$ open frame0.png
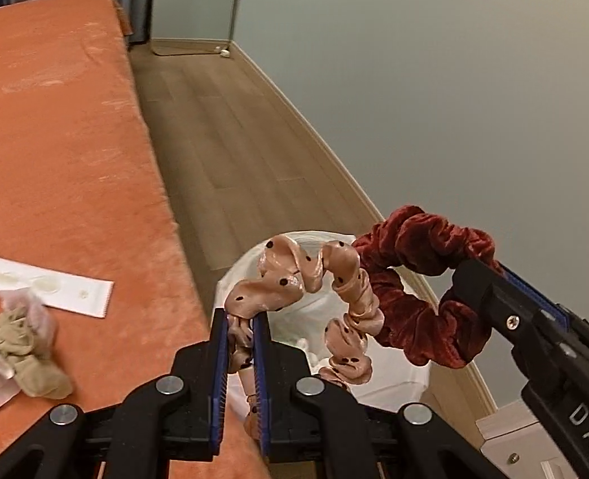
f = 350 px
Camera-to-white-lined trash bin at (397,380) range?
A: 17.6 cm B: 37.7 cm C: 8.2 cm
B
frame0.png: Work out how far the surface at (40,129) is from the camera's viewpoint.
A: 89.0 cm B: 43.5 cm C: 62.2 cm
B
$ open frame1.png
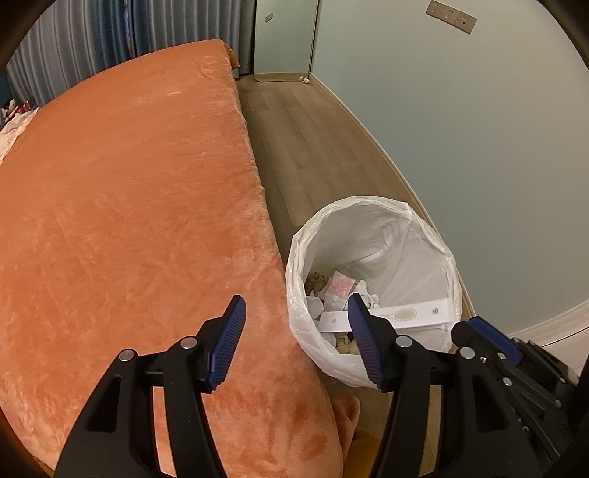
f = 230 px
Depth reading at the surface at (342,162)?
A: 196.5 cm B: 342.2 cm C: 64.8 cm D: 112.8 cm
D
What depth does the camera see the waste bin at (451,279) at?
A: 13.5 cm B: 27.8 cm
B
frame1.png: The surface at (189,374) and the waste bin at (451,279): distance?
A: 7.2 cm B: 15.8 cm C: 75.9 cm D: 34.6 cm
D
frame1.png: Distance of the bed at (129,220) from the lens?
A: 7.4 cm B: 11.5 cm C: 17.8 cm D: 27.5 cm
D
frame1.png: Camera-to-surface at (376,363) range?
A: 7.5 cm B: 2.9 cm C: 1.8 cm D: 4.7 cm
A
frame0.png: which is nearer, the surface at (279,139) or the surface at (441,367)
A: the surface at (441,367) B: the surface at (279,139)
A
